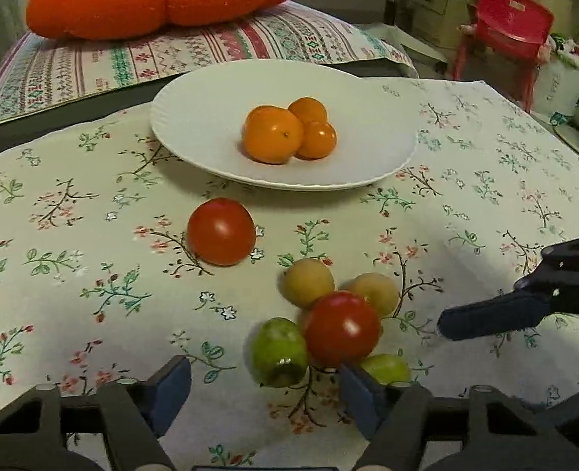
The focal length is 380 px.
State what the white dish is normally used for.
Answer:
It is used for holding or serving food.
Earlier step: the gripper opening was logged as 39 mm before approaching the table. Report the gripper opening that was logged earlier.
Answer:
The logged gripper opening was 39 mm.
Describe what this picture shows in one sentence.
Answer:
Dark gripper parts reach toward small red, green and yellowish round fruits or vegetables on a floral tablecloth, with a white dish holding orange ones behind them.
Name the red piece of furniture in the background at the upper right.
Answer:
A red chair
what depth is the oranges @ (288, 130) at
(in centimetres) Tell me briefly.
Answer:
The range from the camera to the oranges @ (288, 130) is 27 centimetres.
